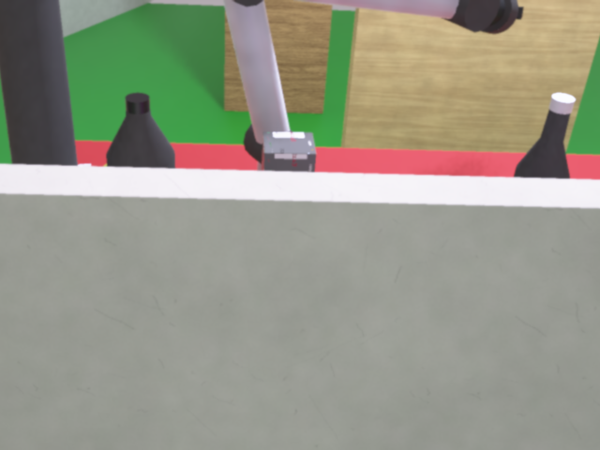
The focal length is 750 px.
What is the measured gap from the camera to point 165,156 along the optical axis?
3.096ft

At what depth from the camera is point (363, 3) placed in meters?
1.132

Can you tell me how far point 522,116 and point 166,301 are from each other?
2.143m

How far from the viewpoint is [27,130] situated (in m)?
0.868

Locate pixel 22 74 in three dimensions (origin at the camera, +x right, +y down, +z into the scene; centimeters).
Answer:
(-31.8, -17.3, 85.2)

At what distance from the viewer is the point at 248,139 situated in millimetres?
1253

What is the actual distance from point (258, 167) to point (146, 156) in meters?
0.362

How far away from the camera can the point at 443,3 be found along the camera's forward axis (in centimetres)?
117.8

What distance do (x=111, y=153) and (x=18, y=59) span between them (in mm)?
158

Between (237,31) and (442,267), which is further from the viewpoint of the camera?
(237,31)

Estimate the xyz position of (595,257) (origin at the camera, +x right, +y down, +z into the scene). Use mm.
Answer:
(109, 12, 280)

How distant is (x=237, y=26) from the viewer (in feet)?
3.558

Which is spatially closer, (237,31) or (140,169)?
(140,169)

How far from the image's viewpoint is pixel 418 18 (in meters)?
2.082

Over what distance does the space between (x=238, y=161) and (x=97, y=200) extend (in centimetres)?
119.3

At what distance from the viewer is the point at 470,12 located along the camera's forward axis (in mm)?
1186

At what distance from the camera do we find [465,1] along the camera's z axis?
3.863 ft

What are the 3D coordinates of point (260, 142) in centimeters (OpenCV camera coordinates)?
(-6.5, -13.6, 122.5)

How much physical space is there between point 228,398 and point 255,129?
933 mm

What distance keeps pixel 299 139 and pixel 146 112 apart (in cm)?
24.9
